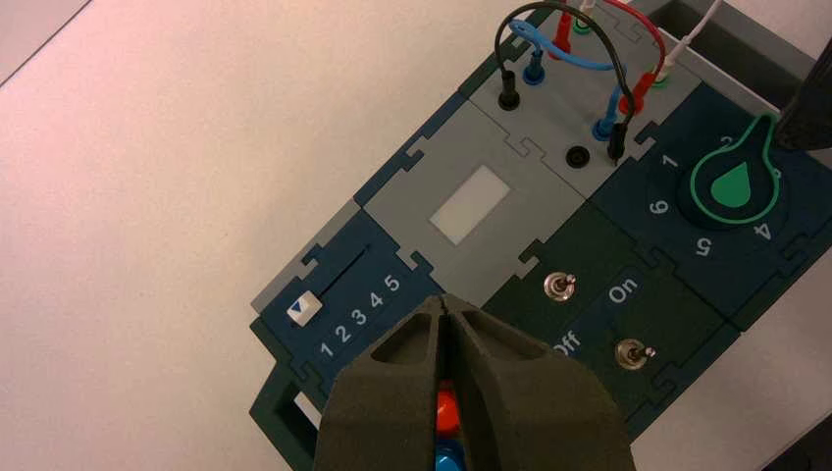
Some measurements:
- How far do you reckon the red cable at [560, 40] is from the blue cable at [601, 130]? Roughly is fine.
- Approx. 6 centimetres.
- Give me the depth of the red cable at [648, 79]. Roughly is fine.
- Approx. 23 centimetres.
